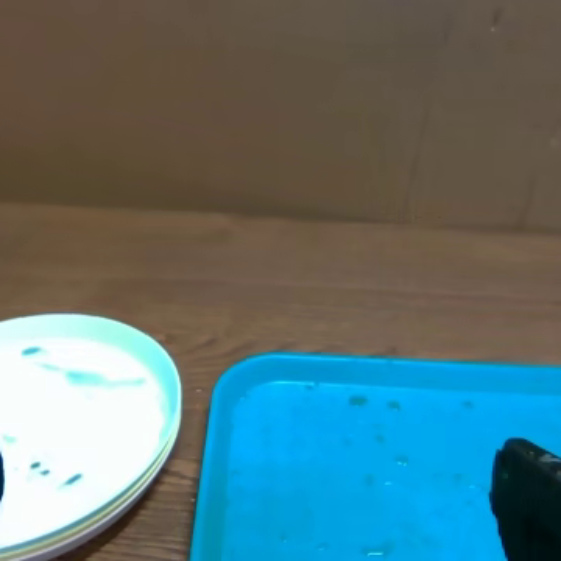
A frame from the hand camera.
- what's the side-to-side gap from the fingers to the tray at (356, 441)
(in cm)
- 6.6 cm right.
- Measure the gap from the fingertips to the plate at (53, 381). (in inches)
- It's 10.8 in.
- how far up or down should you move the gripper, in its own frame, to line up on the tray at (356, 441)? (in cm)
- In the gripper's own frame, the vertical correction needed to align with the tray at (356, 441) is 15.1 cm down.
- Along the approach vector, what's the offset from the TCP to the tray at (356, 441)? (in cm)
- Roughly 16.4 cm.
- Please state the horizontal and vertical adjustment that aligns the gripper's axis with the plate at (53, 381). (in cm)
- Move the gripper 12.9 cm left and 13.5 cm down.
